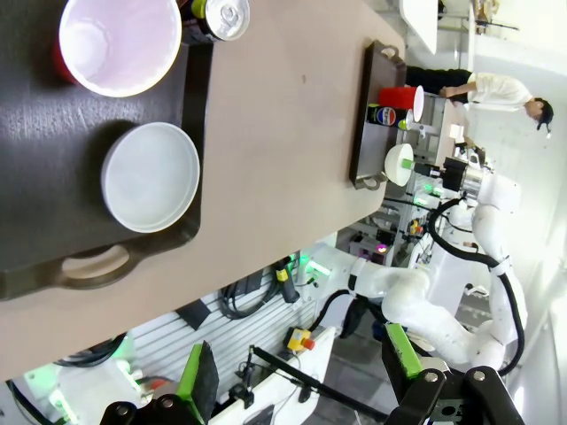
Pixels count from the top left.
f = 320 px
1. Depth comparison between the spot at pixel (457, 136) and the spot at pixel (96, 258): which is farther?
The spot at pixel (457, 136)
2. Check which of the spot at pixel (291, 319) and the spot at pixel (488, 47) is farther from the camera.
The spot at pixel (488, 47)
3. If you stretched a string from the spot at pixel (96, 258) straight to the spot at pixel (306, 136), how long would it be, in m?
About 0.41 metres
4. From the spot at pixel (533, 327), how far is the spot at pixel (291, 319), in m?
About 3.27 metres
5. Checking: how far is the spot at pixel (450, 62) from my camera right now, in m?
About 2.62 metres
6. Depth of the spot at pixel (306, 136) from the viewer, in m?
About 0.57 metres
